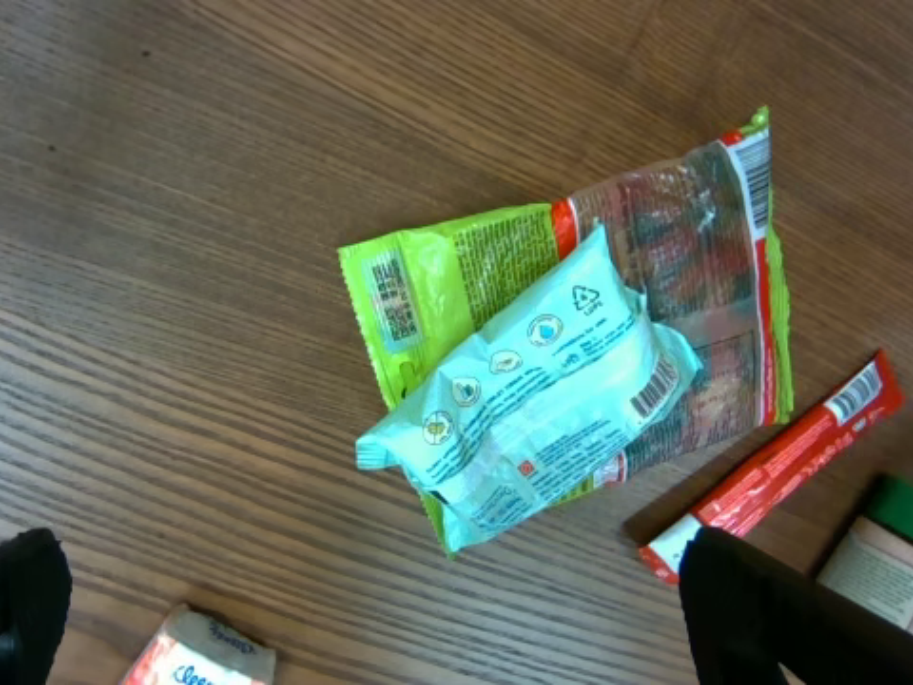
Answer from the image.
If the photo were rotated 180 degrees, which side would the red-and-white packet at pixel (868, 398) end up on, left or right? left
If the red-and-white packet at pixel (868, 398) were removed, would the number of items to the right of the gripper, from the camera's view, go down? yes
